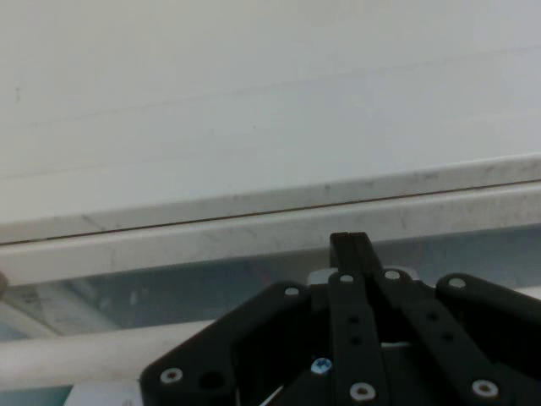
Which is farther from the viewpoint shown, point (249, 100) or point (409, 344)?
point (249, 100)

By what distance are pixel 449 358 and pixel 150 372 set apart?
6.1 centimetres

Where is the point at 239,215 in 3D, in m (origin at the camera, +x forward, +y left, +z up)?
(0.199, 0.012, -0.005)

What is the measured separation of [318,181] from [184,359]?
95mm

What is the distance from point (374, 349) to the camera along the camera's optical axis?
108mm

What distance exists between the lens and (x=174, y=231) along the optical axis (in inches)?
7.82

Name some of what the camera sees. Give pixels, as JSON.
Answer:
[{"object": "handle", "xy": [85, 359]}]

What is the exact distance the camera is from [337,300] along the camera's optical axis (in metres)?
0.134

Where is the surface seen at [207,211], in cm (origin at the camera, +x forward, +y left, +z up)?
(19.7, 2.5, -0.4)

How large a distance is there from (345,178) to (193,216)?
0.060m

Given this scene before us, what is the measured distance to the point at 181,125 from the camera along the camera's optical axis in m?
0.234

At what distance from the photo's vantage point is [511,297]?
13.6cm

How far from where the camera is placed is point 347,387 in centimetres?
9.7

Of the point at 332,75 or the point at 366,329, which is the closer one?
the point at 366,329

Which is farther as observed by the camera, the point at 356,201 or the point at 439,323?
the point at 356,201

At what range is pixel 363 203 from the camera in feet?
0.628

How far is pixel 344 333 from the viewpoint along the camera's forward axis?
11.5cm
